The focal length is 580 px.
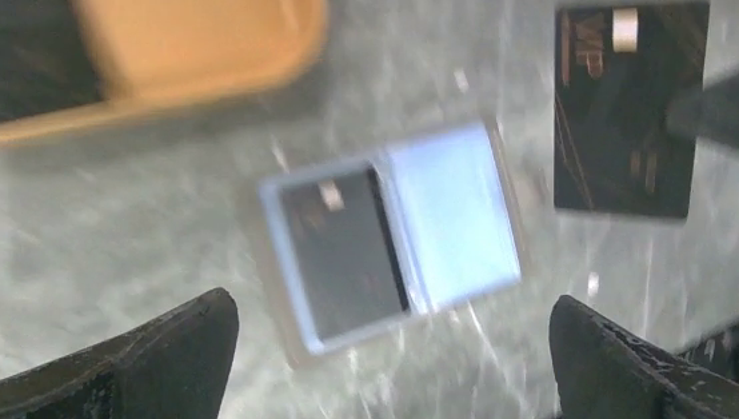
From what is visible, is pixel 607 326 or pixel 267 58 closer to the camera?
pixel 607 326

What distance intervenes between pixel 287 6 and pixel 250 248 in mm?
129

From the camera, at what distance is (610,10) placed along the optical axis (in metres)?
0.207

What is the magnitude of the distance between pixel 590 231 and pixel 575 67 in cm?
18.2

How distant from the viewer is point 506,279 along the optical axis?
34.8 centimetres

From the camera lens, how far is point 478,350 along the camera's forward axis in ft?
1.143

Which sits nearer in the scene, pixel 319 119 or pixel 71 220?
pixel 71 220

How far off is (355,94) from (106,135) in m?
0.129

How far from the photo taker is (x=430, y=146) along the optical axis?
331 mm

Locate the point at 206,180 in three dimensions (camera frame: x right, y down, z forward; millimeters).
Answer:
(-83, -14, 304)

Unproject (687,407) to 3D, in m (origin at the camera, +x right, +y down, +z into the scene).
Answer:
(0.043, 0.027, 0.073)

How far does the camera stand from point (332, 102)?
325 millimetres

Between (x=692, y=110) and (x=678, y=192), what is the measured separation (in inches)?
1.24

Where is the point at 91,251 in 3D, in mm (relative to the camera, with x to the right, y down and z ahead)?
(-134, 21, 288)

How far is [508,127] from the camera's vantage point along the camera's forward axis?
1.170 feet

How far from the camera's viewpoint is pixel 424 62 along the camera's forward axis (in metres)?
0.341

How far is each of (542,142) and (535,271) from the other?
0.273 ft

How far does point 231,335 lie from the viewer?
0.147 m

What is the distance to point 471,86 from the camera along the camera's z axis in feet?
1.147

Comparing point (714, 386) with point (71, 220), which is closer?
point (714, 386)

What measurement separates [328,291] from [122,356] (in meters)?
0.213

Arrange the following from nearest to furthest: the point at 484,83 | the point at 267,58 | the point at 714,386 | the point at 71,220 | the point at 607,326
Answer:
the point at 714,386 → the point at 607,326 → the point at 71,220 → the point at 267,58 → the point at 484,83

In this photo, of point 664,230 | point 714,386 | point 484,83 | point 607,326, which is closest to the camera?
point 714,386
